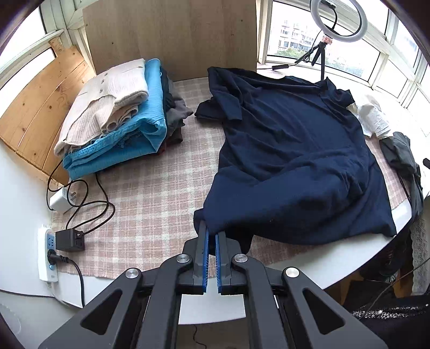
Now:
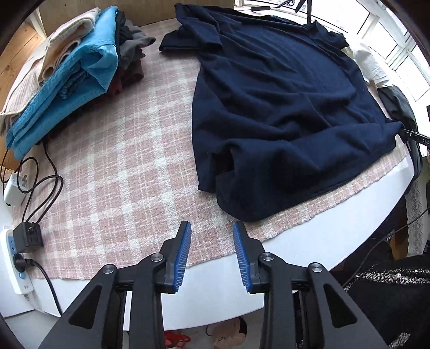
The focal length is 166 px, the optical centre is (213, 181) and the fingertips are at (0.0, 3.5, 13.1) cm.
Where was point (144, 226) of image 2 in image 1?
[176, 249]
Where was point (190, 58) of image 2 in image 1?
[218, 127]
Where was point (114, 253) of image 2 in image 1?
[150, 264]
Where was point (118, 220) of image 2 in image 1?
[158, 243]
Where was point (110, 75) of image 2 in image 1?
[160, 140]
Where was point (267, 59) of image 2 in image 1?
[275, 131]
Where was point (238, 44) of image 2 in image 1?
[254, 118]
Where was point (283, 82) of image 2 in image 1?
[285, 153]
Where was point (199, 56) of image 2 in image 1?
[224, 128]
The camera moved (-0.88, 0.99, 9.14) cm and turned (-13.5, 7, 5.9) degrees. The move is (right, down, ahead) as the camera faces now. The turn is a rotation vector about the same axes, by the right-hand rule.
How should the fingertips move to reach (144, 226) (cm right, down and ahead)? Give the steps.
Match in image 1: (176, 249)
Lens distortion: too large to triangulate
Depth ≈ 14.9 cm
Right of the camera ≈ -6.8 cm
Down from the camera ≈ 4.5 cm
From the fingertips = (right, down, depth) - fingertips = (-6.8, 4.5, 14.9) - (0.0, 3.5, 13.1) = (-6.8, 1.0, 1.8) cm
Between the fingers? no
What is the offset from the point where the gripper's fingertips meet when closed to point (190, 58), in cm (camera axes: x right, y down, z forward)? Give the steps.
Match in image 1: (218, 127)
Lens distortion: too large to triangulate
Depth ≈ 21.1 cm
Right of the camera ≈ -3.7 cm
Down from the camera ≈ -20.0 cm
From the fingertips = (right, down, depth) - fingertips = (-3.7, -20.0, 21.1) - (0.0, 3.5, 13.1) = (-3.7, -23.5, 8.0) cm
Between the fingers? no
